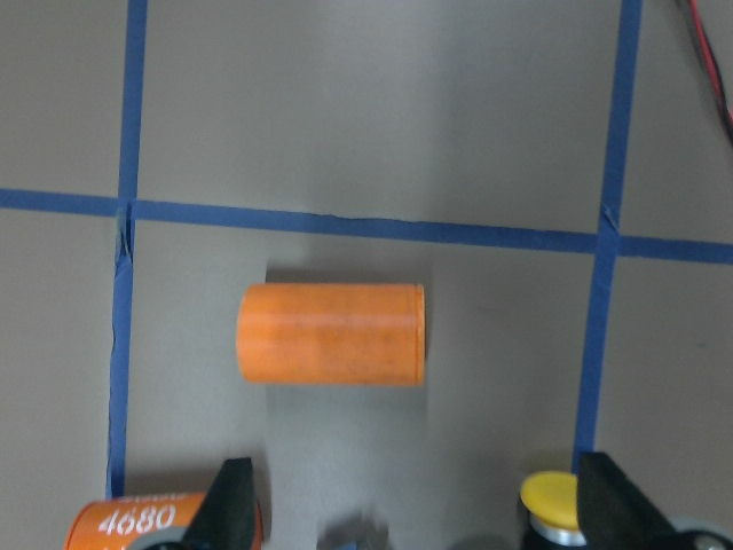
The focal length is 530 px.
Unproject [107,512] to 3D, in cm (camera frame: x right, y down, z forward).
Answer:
(-12.4, 11.1, 25.0)

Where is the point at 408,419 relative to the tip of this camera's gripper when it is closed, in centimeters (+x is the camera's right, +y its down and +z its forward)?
(0.7, 1.6, 11.2)

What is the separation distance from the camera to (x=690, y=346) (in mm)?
260

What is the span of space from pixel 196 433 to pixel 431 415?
123 mm

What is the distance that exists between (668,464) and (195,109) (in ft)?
0.973

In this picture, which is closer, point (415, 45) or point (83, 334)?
point (415, 45)

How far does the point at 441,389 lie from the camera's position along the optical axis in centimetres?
27.0

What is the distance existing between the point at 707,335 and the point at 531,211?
10.5cm

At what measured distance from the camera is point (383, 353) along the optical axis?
227 millimetres

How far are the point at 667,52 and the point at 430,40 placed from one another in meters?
0.112

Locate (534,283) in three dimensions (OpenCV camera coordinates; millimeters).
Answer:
(81, 3, 263)

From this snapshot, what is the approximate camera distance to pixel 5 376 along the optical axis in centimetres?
28.3

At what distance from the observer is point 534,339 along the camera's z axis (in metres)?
0.265

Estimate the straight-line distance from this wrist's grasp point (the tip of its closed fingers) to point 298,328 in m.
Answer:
0.091

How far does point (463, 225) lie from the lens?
10.36 inches

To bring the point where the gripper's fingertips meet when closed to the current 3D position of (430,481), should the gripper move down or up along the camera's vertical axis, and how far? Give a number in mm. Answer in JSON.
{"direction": "down", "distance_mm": 48}

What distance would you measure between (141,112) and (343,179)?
4.24 inches

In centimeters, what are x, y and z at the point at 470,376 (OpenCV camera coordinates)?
(5.1, 5.0, 26.8)

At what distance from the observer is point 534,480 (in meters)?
0.255

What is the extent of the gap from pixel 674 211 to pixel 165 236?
25.2 cm

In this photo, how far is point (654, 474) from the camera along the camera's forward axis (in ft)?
0.872

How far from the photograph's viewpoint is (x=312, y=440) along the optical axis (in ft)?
0.905

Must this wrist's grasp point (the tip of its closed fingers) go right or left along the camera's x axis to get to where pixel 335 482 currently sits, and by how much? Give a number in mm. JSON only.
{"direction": "left", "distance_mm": 30}
